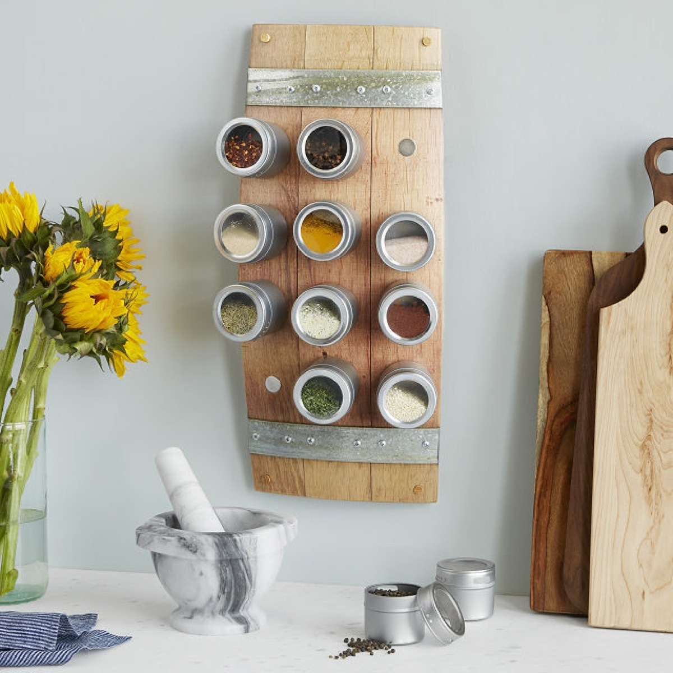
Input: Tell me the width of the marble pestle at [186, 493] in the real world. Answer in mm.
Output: Just about 34 millimetres.
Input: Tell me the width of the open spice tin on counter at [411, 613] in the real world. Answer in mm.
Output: Just about 59 millimetres.
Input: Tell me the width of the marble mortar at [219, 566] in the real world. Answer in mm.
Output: Just about 141 millimetres.
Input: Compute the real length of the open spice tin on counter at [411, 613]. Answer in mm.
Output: Roughly 96 millimetres.
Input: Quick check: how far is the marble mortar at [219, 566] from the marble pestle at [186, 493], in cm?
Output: approx 9.2 centimetres
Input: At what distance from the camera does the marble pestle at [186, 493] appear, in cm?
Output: That's 147.8 centimetres.
